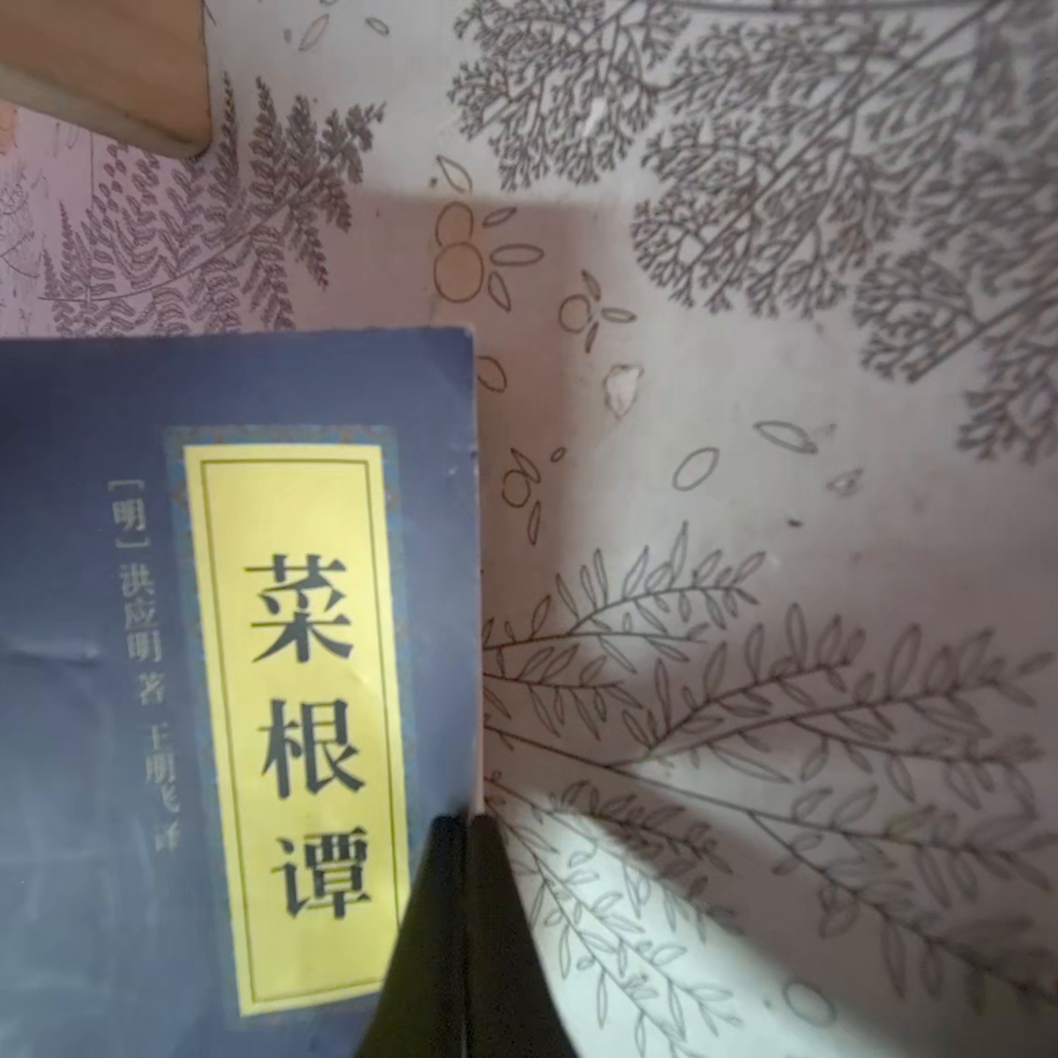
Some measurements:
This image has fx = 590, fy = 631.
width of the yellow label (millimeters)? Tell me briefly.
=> The breadth of the yellow label is about 27 millimeters.
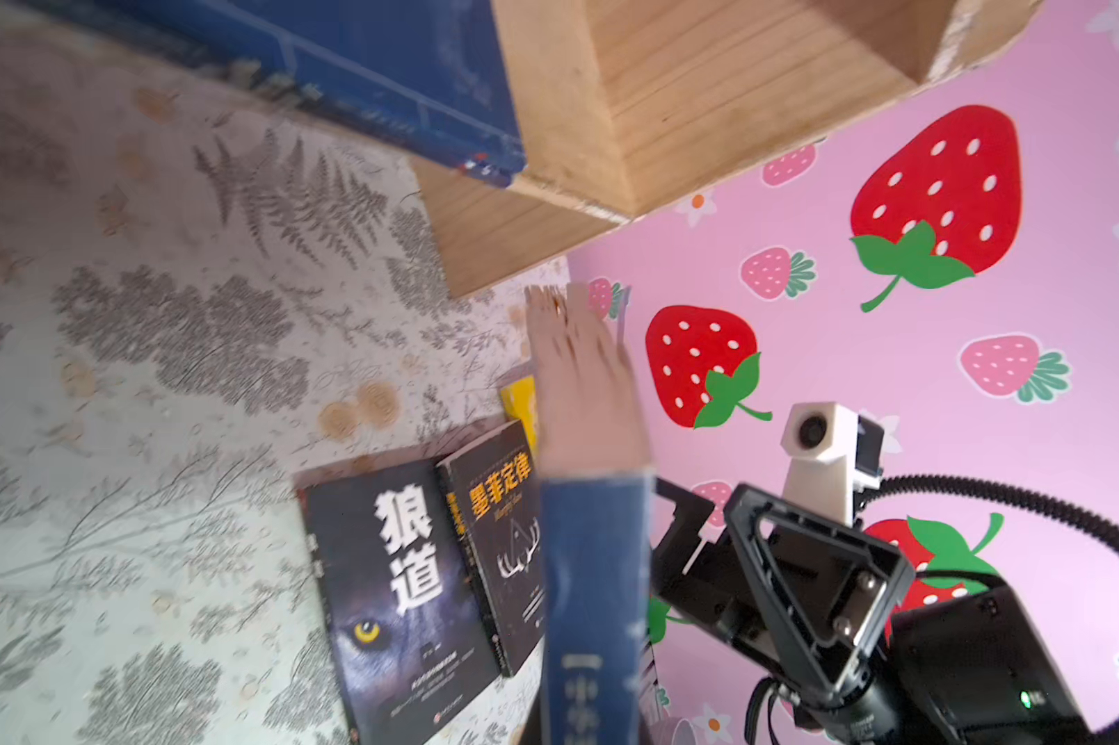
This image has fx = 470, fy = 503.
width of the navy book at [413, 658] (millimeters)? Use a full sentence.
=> The breadth of the navy book at [413, 658] is about 128 millimeters.
